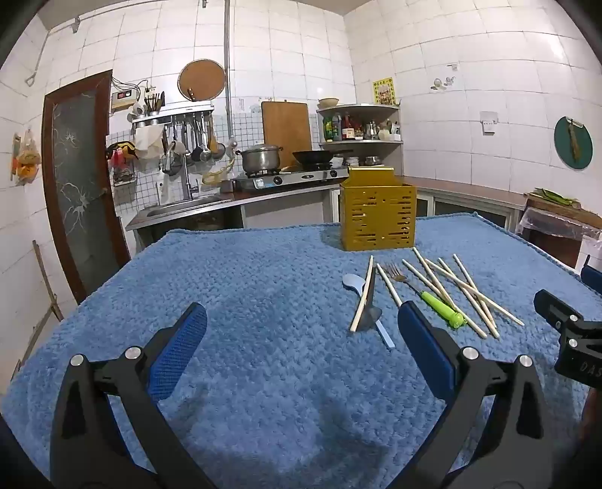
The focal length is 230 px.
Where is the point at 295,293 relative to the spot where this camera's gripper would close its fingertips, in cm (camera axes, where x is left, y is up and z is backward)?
(0.7, -4.3, -20.5)

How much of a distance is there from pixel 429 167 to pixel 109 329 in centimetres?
210.5

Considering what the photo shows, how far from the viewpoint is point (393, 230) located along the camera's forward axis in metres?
0.448

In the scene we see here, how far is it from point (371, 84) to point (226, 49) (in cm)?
139.7

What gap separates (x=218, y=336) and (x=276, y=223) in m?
1.153

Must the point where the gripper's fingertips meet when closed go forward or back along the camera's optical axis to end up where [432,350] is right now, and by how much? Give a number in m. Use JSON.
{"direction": "back", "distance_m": 0.062}

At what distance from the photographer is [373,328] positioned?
246 mm

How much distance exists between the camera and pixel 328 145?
2008 millimetres

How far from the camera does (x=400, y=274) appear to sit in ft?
1.175

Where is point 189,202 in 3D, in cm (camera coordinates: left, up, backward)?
(69.4, 23.3, -132.4)

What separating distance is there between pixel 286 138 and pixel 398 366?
1.878 metres

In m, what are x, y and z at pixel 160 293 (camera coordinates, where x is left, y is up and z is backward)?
(0.236, -0.091, -0.334)

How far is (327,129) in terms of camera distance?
1937mm

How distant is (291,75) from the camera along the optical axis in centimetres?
167.1

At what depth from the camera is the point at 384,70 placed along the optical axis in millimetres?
1662

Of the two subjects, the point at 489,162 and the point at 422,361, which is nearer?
the point at 422,361

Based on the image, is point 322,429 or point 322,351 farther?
point 322,351

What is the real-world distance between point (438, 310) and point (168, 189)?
5.358ft

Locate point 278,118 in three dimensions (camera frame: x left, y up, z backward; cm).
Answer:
(18.0, 98.8, -171.2)

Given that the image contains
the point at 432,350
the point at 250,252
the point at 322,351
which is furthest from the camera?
the point at 250,252

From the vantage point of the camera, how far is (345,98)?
2.022 m

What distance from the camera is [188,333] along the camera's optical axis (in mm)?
85

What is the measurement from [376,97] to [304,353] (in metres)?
2.348

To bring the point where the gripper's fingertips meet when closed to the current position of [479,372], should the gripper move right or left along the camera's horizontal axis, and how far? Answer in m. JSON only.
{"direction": "right", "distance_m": 0.056}

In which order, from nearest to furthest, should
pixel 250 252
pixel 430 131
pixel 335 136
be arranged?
pixel 250 252
pixel 430 131
pixel 335 136

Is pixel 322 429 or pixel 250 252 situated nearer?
pixel 322 429

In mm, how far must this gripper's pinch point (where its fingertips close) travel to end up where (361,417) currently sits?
121
